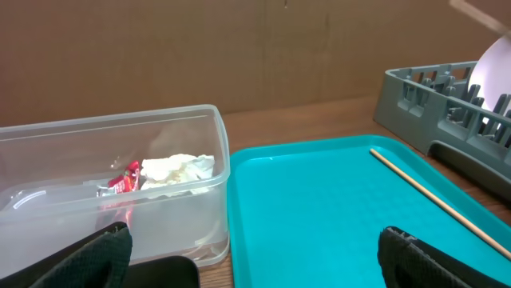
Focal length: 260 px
[request] I need the distance between the fingertips and the teal tray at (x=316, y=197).
[reply] 27.7 centimeters
